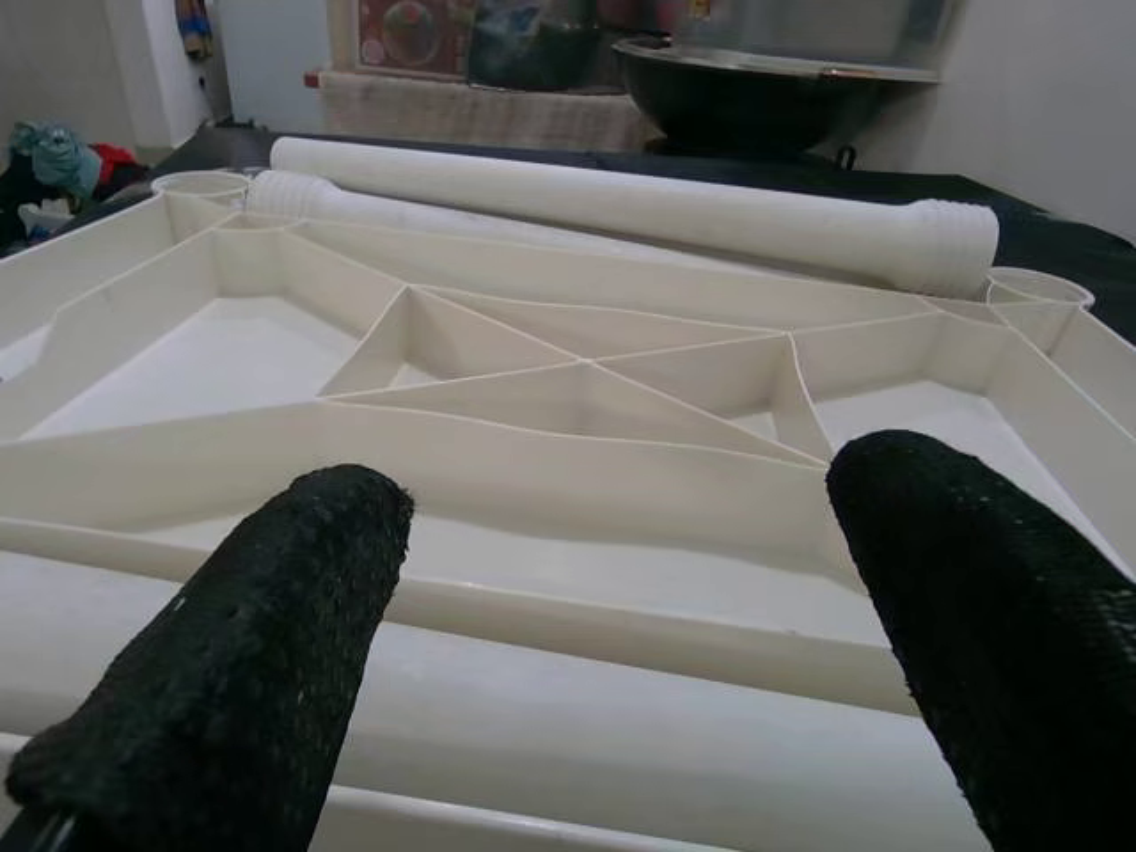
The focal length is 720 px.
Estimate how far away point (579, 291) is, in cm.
37.3
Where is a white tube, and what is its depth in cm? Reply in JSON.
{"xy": [925, 247], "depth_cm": 38.5}
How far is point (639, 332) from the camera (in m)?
0.334
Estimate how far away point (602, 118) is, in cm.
113.4
